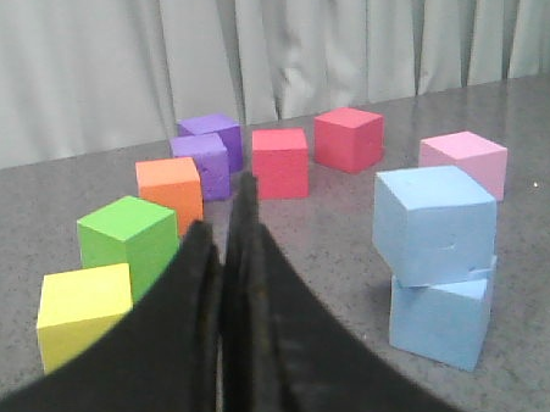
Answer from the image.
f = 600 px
1. For someone facing the lens head-on, which arm, left or right, could reach the orange cube at pixel (168, 183) without crossing their body?
right
2. If this photo were mirrored by mistake, on which side of the orange cube at pixel (168, 183) would the yellow cube at pixel (82, 301) appear, right or left?
right
3. Filling the blank in 'the blue block at pixel (434, 216) is to the ___ of the yellow cube at pixel (82, 301)', which word makes it false, right or left?
left
4. To centre the blue block at pixel (434, 216) in the photo, should the blue block at pixel (434, 216) be slid left or right, as seen from the camera?
left
